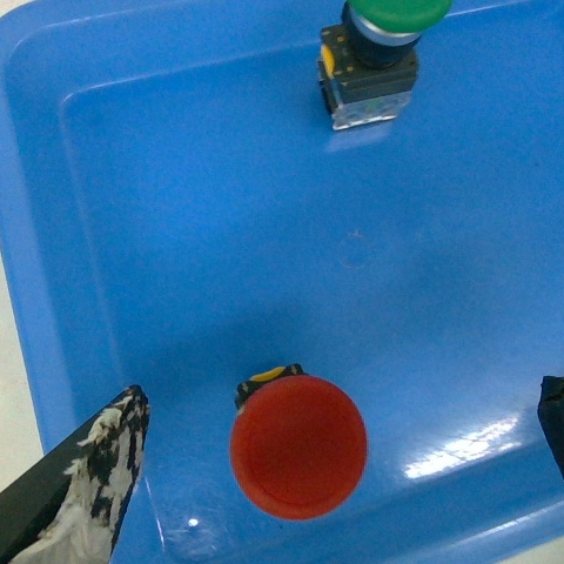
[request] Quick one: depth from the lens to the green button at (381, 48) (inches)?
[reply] I'd say 6.7 in.
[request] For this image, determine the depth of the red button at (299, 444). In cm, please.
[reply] Somewhere near 12.9 cm.
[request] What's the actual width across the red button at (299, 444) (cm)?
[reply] Looks like 3.8 cm.
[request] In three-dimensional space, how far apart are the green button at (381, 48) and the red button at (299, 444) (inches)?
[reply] Just about 5.5 in.
